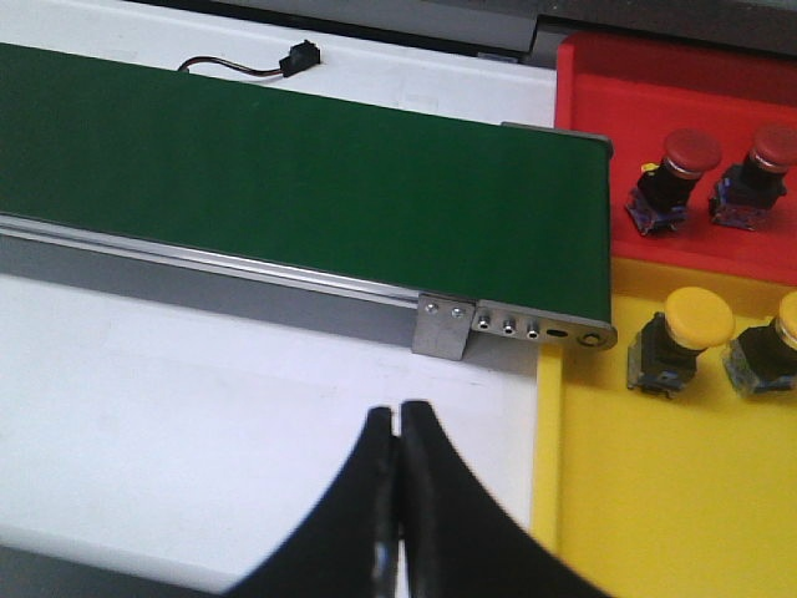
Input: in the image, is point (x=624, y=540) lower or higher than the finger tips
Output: lower
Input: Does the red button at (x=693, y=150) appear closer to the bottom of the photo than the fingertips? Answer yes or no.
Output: no
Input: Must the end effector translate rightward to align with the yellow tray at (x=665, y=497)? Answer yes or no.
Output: yes
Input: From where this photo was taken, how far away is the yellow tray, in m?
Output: 0.359 m
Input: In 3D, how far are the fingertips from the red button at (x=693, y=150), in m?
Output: 0.380 m
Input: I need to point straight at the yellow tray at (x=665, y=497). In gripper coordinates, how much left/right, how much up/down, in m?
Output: 0.153 m right and 0.171 m down
